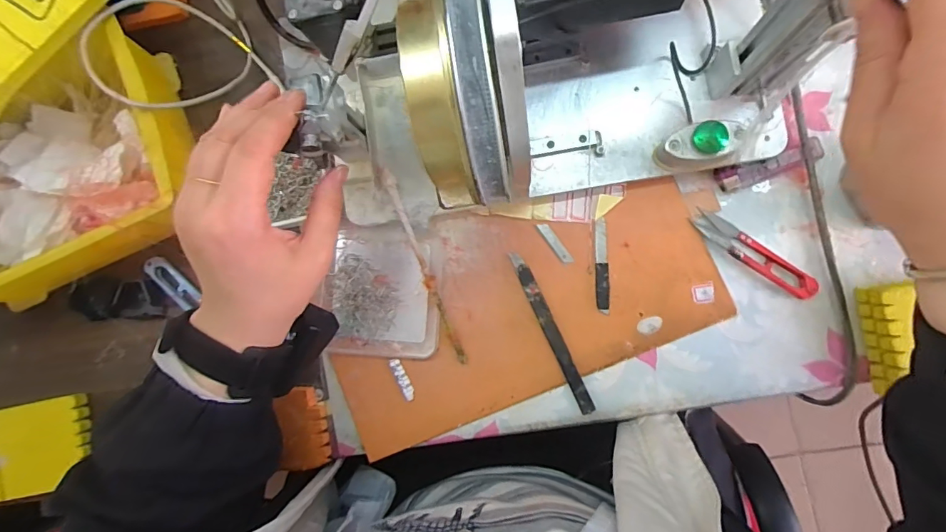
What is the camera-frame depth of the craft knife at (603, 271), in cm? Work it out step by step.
Opposite edges: (599, 218), (603, 313)
Actual span across the line of sight ≈ 7.7 cm
Apparent span = √((603 − 599)² + (313 − 218)²) = 95 px
Focal length ≈ 460 px
Distance from the camera = focal length × actual span / apparent span = 460 × 7.7 / 95 = 37.3 cm
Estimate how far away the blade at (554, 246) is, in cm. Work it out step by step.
Opposite edges: (540, 223), (569, 263)
Actual span across the line of sight ≈ 4.1 cm
Apparent span = √((569 − 540)² + (263 − 223)²) = 49 px
Distance from the camera = focal length × actual span / apparent span = 460 × 4.1 / 49 = 38.5 cm
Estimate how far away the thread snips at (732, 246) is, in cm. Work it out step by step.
Opposite edges: (695, 215), (815, 295)
Actual span across the line of sight ≈ 11.2 cm
Apparent span = √((815 − 695)² + (295 − 215)²) = 144 px
Distance from the camera = focal length × actual span / apparent span = 460 × 11.2 / 144 = 35.8 cm
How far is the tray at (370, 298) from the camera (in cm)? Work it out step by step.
Opposite edges: (393, 221), (392, 357)
Actual span across the line of sight ≈ 11.5 cm
Apparent span = √((393 − 392)² + (357 − 221)²) = 136 px
Distance from the camera = focal length × actual span / apparent span = 460 × 11.5 / 136 = 38.9 cm
